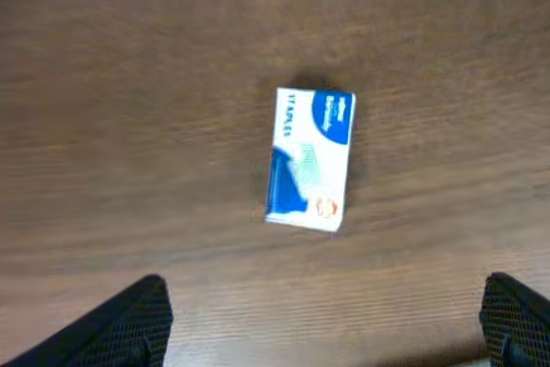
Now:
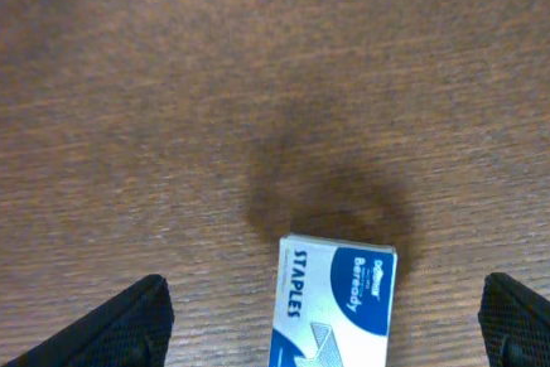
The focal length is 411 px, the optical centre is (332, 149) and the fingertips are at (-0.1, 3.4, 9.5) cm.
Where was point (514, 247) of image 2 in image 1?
[436, 99]
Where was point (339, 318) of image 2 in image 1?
[317, 135]
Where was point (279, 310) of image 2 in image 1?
[277, 133]
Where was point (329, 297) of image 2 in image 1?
[310, 122]
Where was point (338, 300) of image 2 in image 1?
[316, 124]
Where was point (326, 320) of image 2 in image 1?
[308, 140]
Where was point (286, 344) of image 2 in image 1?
[282, 154]
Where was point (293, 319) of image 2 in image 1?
[286, 137]
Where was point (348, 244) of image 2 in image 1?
[323, 90]
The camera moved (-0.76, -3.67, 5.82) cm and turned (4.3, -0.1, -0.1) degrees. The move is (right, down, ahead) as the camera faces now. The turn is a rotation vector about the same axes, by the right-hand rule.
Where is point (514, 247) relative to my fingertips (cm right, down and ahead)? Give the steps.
In image 1: (436, 99)
Lens distortion: small
Corrected for the turn = (436, 99) rotated by (-4.3, 0.1, 0.1) degrees = (436, 130)
Disparity in y = 130 − 247 = -117 px
Pixels from centre = 130 − 149 = -19 px
Depth = (focal length × move down − pixels from centre × move ahead) ÷ disparity = (411 × (-3.67) − (-19) × 5.82) ÷ (-117) = (-1508.37 − (-110.58)) ÷ (-117) = -1397.79 ÷ (-117) = 11.9 cm
Right of the camera = (x − centre x) × depth ÷ focal length = (514 − 332) × 11.9 ÷ 411 = 5.3 cm
Down from the camera = (y − centre y) × depth ÷ focal length = (247 − 149) × 11.9 ÷ 411 = 2.8 cm
Offset = (right, down, depth) − fingertips = (5.3, 2.8, 11.9) − (-0.1, 3.4, 9.5) = (5.4, -0.6, 2.4) cm
Would closing now pinch that exact spot? no
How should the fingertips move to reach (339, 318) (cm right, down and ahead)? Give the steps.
In image 1: (317, 135)
Lens distortion: small
Corrected for the turn = (317, 135) rotated by (-4.3, 0.1, 0.1) degrees = (318, 166)
Disparity in y = 166 − 318 = -152 px
Pixels from centre = 166 − 149 = 17 px
Depth = (focal length × move down − pixels from centre × move ahead) ÷ disparity = (411 × (-3.67) − 17 × 5.82) ÷ (-152) = (-1508.37 − 98.94) ÷ (-152) = -1607.31 ÷ (-152) = 10.6 cm
Right of the camera = (x − centre x) × depth ÷ focal length = (339 − 332) × 10.6 ÷ 411 = 0.2 cm
Down from the camera = (y − centre y) × depth ÷ focal length = (318 − 149) × 10.6 ÷ 411 = 4.4 cm
Offset = (right, down, depth) − fingertips = (0.2, 4.4, 10.6) − (-0.1, 3.4, 9.5) = (0.3, 1.0, 1.1) cm
Would closing now pinch that exact spot? maybe
